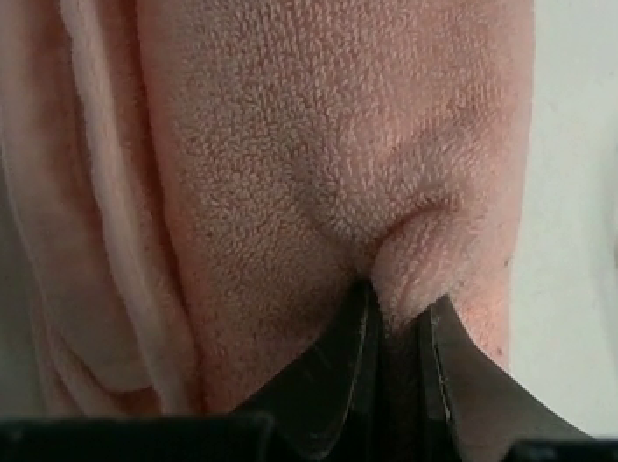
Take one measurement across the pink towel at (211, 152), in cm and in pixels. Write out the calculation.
Physical size ~ 10.8 cm
Opposite edges: (4, 152), (524, 152)
Size in the image = 524 - 4 = 520 px
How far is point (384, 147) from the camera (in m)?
0.13
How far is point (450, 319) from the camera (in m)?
0.12
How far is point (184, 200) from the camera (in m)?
0.14
